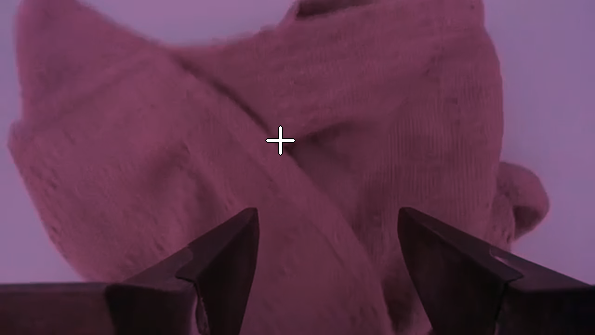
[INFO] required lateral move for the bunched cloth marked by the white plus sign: Left
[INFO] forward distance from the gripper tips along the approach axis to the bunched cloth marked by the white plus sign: 4.2 centimeters
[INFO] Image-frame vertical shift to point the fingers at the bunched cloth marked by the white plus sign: Up
